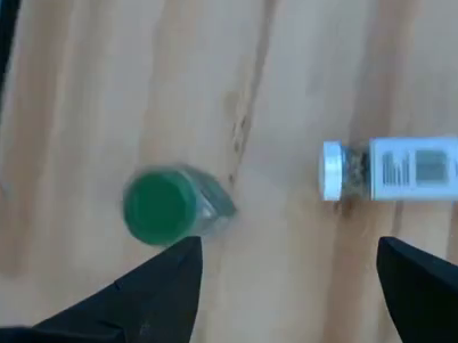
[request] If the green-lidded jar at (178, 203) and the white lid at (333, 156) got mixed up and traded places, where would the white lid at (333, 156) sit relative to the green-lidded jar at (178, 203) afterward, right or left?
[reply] left
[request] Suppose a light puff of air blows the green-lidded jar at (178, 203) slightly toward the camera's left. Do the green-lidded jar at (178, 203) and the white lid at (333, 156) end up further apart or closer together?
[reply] further apart
